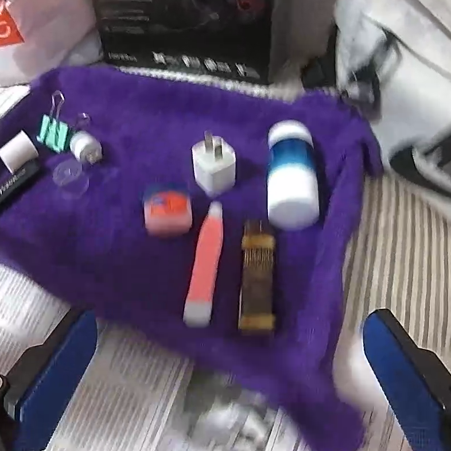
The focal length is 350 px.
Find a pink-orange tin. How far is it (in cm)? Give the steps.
Pixel: (166, 209)
Edges: (144, 217), (192, 210)
Apparent span = sqrt((192 - 144)^2 + (217 - 210)^2) = 49 px
Real span: about 3.3 cm
Depth = focal length * real span / apparent span = 350 * 3.3 / 49 = 23.6 cm
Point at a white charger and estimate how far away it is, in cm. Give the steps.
Pixel: (213, 167)
Edges: (212, 135), (217, 195)
Apparent span = sqrt((217 - 212)^2 + (195 - 135)^2) = 60 px
Real span: about 4.6 cm
Depth = focal length * real span / apparent span = 350 * 4.6 / 60 = 26.8 cm
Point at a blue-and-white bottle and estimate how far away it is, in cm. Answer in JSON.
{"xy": [290, 175], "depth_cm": 23.6}
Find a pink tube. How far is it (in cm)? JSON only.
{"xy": [205, 267], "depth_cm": 22.2}
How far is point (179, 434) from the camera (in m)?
0.17
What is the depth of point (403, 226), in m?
0.26
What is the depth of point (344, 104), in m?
0.27
